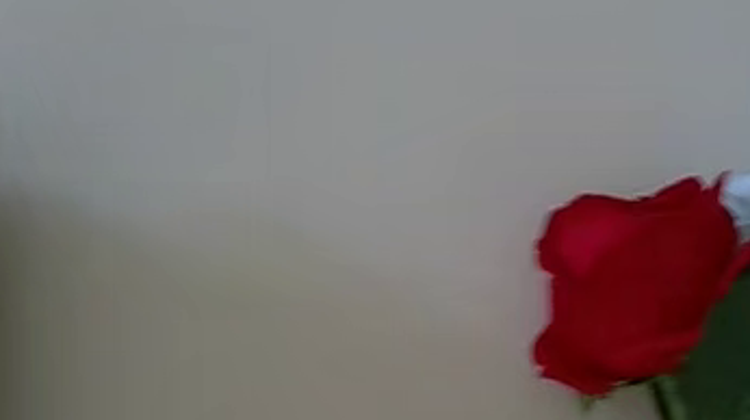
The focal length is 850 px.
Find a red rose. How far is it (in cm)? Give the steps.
Location: (618, 289)
Edges: (543, 371), (707, 186)
Size in pixels = sqrt((707 - 543)^2 + (371 - 186)^2) = 247 px
Physical size: about 8.6 cm
Depth = focal length * physical size / size in pixels = 850 * 8.6 / 247 = 29.6 cm
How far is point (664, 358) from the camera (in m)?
0.273
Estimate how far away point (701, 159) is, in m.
0.335
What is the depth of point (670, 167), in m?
0.333
